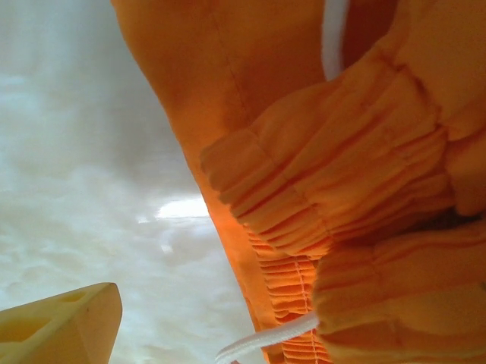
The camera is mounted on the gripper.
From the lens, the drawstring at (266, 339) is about 10 cm away.
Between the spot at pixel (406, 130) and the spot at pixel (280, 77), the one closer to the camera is the spot at pixel (406, 130).
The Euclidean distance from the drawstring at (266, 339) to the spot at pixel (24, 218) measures 12 cm.
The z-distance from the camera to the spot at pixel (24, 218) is 14 cm.
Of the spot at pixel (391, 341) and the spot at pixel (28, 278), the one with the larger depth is the spot at pixel (28, 278).
